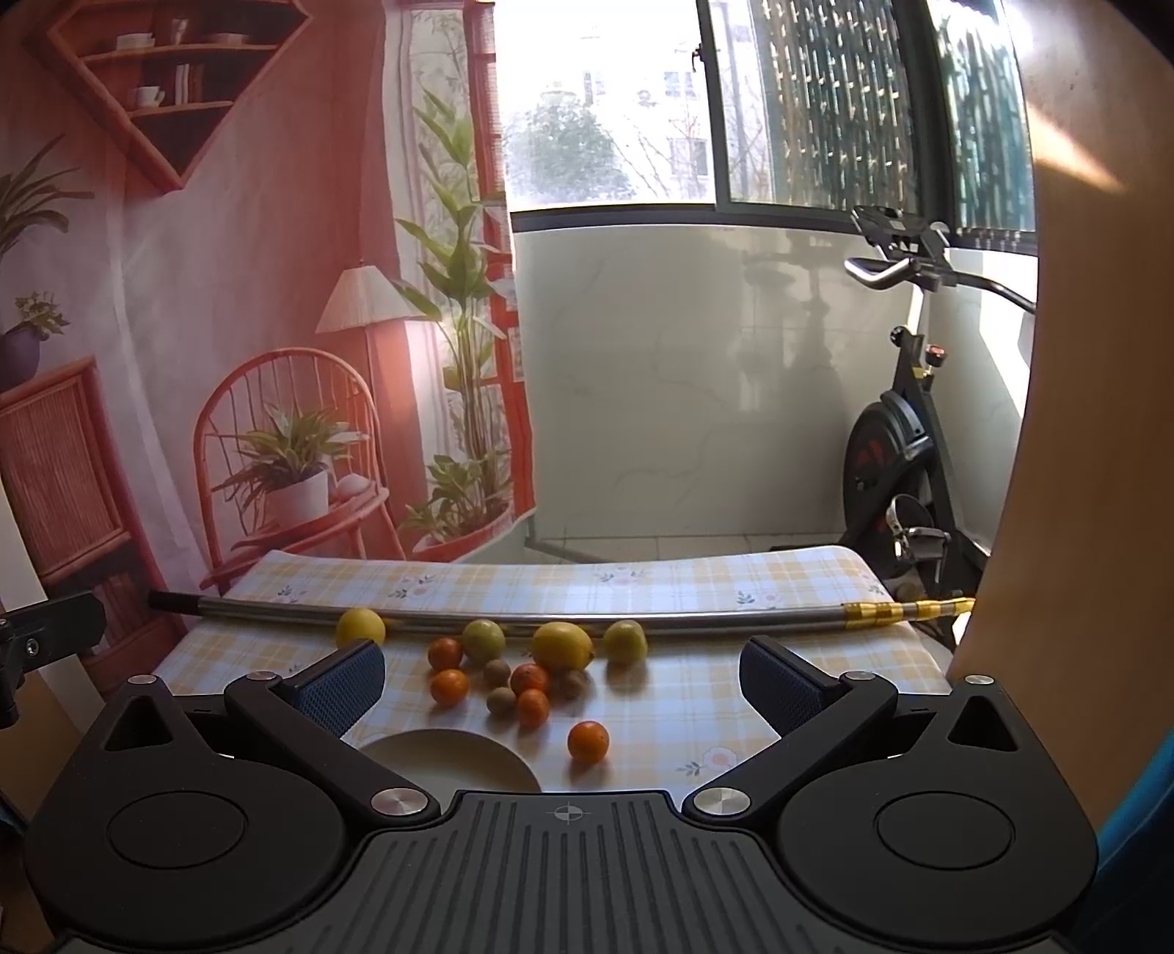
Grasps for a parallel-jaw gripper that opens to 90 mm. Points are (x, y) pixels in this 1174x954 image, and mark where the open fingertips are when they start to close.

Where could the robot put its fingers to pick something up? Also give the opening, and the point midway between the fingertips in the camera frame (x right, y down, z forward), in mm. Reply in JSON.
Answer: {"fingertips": [[594, 649], [657, 649]], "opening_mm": 65, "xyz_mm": [65, 142, 560]}

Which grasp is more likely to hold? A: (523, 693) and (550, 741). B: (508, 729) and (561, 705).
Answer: B

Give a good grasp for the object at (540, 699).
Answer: [[510, 718], [561, 715]]

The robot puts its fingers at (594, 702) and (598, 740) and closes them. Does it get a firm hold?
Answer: No

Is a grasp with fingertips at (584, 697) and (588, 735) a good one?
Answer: No

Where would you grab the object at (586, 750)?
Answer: [[551, 767], [623, 732]]

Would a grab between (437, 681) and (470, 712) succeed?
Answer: Yes

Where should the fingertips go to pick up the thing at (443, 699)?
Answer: [[416, 698], [488, 687]]

